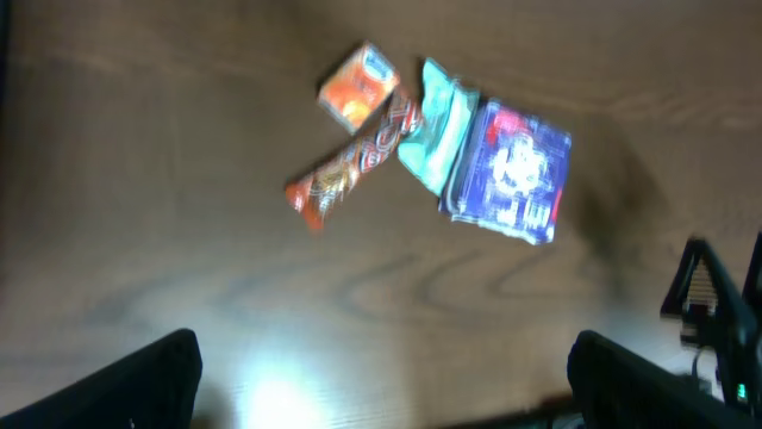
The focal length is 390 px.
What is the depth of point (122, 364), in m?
0.073
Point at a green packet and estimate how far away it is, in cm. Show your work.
Pixel: (426, 150)
Edges: (418, 178), (452, 79)
Span in the image = √((452 − 418)² + (178 − 79)²) = 105 px
Actual span ≈ 11.2 cm
Depth = focal length × actual span ÷ span in the image = 390 × 11.2 ÷ 105 = 41.6 cm
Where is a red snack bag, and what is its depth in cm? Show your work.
Pixel: (316, 192)
Edges: (299, 211), (418, 106)
Span in the image = √((418 − 299)² + (211 − 106)²) = 159 px
Actual span ≈ 16.4 cm
Depth = focal length × actual span ÷ span in the image = 390 × 16.4 ÷ 159 = 40.2 cm
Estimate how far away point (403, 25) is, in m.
0.437
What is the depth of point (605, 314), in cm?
52.4
